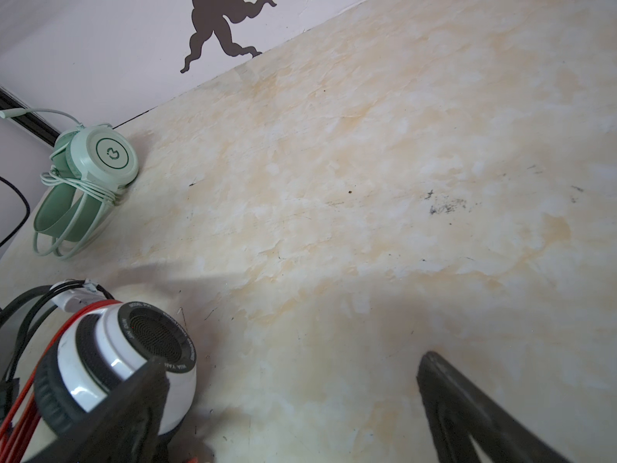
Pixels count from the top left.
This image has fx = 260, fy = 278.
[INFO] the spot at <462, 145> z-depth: 23.6 centimeters
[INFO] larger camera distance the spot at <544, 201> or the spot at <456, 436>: the spot at <544, 201>
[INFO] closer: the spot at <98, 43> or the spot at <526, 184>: the spot at <526, 184>
